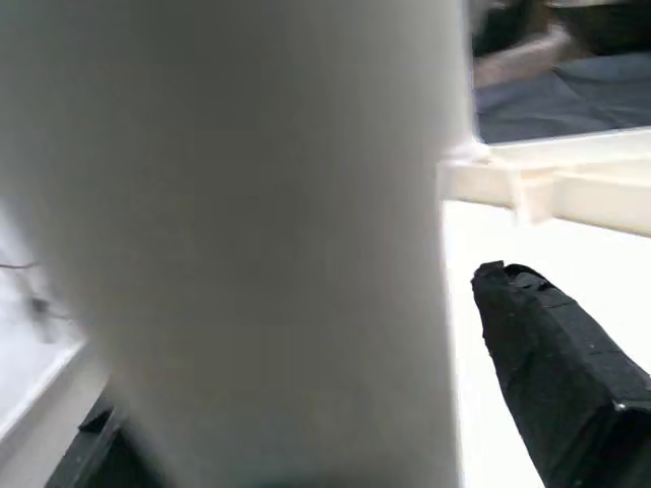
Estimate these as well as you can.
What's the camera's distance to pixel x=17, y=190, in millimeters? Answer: Maybe 57 mm.
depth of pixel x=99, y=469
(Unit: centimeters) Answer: It's roughly 6 cm from the lens.
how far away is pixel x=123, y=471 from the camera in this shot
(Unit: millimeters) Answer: The depth is 64 mm.
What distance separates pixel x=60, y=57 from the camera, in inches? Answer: Close to 2 in.
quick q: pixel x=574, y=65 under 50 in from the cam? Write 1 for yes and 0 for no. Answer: 1
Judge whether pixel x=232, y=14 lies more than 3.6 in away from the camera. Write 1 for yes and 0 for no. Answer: 0
